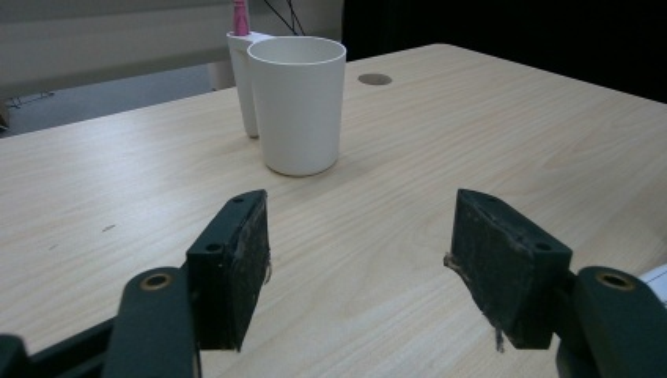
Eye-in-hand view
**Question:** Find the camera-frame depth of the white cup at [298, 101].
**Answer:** 24.5 cm.

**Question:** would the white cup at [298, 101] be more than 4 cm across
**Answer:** Yes.

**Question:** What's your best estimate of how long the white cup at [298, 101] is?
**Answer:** 11.7 cm.

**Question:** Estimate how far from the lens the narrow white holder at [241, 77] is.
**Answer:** 30.3 cm.

